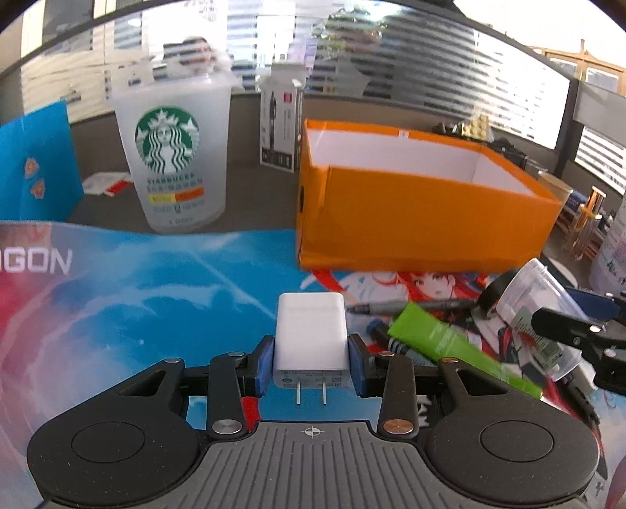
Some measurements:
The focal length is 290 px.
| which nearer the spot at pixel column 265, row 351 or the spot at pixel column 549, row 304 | The spot at pixel column 265, row 351. |
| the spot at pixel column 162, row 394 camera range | 6.9 centimetres. |
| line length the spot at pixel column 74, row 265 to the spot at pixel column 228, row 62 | 40.3 centimetres. |
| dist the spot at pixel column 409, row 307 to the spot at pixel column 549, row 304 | 11.0 centimetres. |
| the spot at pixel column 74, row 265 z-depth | 24.5 centimetres. |
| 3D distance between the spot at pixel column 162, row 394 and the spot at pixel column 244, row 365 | 3.6 centimetres. |
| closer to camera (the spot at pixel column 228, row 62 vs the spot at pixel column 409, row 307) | The spot at pixel column 409, row 307. |
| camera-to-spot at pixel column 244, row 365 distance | 10.0 centimetres. |
